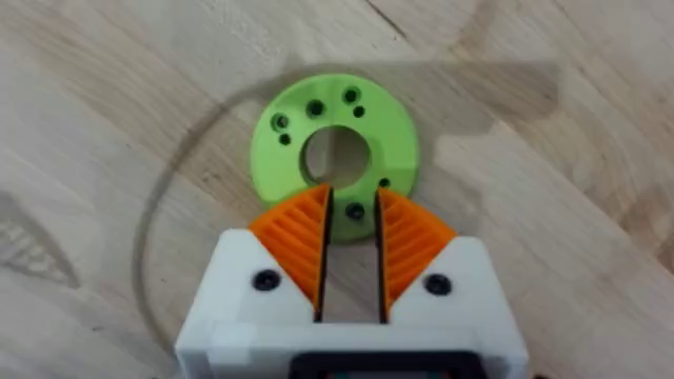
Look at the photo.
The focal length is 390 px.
| estimated depth of the point at [580, 148] (mm) | 220 |
| the point at [469, 245]–the point at [365, 351] distance (mm) | 75 |
| the point at [365, 351] depth estimate (mm) | 103 |
| distance camera to the point at [423, 362] (mm) | 102 |
| lens-to-point at [469, 245] distance (mm) | 159 |
| the point at [261, 150] depth value (mm) | 198 |
| line length the point at [261, 150] to the point at [423, 362] (mm) | 132 |
